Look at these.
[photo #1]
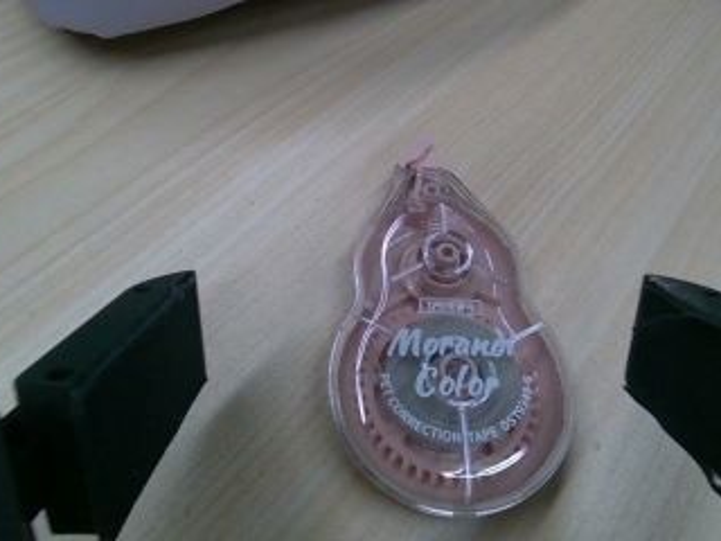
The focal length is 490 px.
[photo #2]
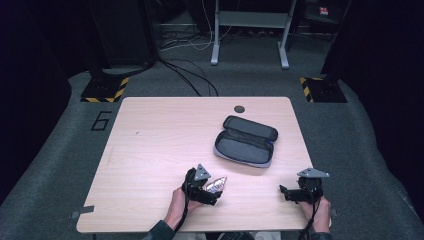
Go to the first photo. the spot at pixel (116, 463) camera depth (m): 0.066
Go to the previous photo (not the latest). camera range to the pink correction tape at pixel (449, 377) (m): 0.102
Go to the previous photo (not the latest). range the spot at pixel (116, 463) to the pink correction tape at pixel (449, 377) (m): 0.063
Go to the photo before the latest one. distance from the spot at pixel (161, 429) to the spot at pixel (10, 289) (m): 0.071
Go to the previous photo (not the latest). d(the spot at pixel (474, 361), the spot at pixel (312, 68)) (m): 0.113
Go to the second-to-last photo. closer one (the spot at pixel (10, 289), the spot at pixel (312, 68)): spot at pixel (10, 289)
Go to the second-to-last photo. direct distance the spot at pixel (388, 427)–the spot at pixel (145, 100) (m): 0.123
